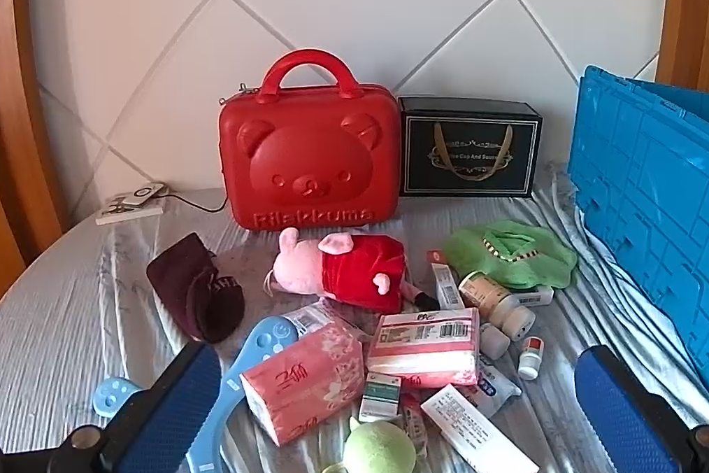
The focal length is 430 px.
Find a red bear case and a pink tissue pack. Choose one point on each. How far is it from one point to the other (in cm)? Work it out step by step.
Red bear case: pixel (309, 162), depth ≈ 64.7 cm
Pink tissue pack: pixel (303, 382), depth ≈ 36.8 cm
Gap in the image plane ≈ 24.1 cm
Depth gap = 64.7 - 36.8 = 27.9 cm
Straight-line distance = √(gap in the image plane² + depth gap²) = √(24.1² + 27.9²) = 36.9 cm
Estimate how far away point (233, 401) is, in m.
0.390
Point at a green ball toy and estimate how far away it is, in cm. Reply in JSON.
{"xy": [379, 456], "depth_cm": 34.1}
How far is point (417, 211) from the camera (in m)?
0.804
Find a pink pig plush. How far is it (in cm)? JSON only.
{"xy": [338, 266], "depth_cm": 54.2}
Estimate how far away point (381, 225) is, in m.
0.760
